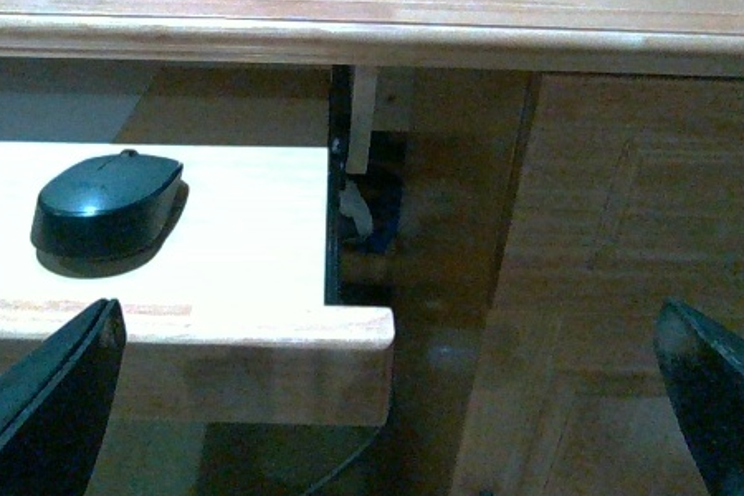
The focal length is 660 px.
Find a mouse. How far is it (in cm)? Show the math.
Position in the image: (109, 205)
Edge pixels: (37, 205), (172, 205)
Size in pixels = 172 - 37 = 135 px
True size: about 6.1 cm
Distance = focal length * true size / size in pixels = 660 * 6.1 / 135 = 29.8 cm
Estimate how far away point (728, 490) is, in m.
0.09
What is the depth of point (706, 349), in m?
0.09
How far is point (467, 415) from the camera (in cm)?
56.1
